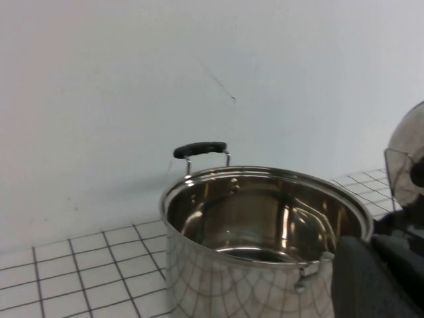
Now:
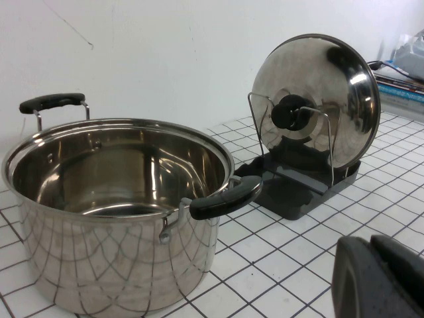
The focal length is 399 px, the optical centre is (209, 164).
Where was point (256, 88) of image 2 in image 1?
[394, 144]
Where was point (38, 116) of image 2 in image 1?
[187, 161]
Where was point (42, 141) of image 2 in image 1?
[192, 182]
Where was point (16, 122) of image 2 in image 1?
[164, 164]
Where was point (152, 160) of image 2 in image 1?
[286, 208]
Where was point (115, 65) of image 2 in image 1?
[251, 116]
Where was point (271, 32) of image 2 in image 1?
[407, 85]
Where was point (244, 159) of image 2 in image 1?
[373, 215]
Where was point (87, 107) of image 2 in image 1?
[228, 155]
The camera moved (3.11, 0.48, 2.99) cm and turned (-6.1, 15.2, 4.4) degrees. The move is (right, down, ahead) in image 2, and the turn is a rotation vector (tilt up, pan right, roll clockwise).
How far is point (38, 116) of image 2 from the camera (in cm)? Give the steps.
In image 1: (187, 161)
Lens distortion: small
Without the rotation = (187, 161) rotated by (6.1, -15.2, -4.4) degrees = (74, 123)
Disparity in x = 74 - 38 = 36 px
Pixels from centre = 74 - 209 = -135 px
Depth = (focal length * move right - pixels from centre * move ahead) / disparity = (399 * 3.11 - (-135) * 2.99) / 36 = (1240.89 - (-403.65)) / 36 = 1644.54 / 36 = 45.7 cm
